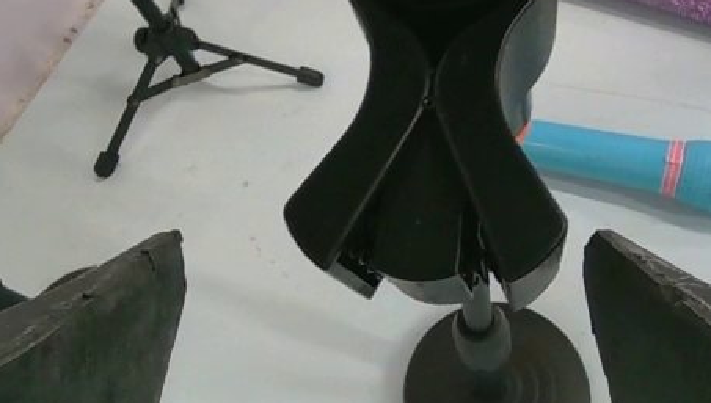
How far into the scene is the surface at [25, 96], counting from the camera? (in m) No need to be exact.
0.64 m
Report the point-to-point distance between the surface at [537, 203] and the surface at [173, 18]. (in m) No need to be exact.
0.47 m
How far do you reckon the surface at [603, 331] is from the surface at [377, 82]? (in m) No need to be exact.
0.07 m
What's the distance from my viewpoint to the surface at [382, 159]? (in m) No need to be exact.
0.12 m
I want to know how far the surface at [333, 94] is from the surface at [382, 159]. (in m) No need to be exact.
0.43 m
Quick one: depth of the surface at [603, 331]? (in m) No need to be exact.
0.14 m
